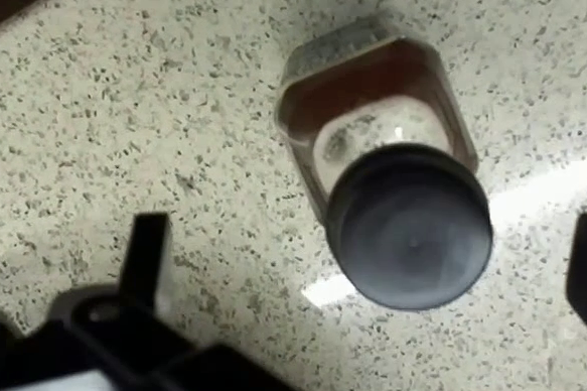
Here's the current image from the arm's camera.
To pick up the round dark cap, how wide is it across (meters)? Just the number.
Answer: 0.039
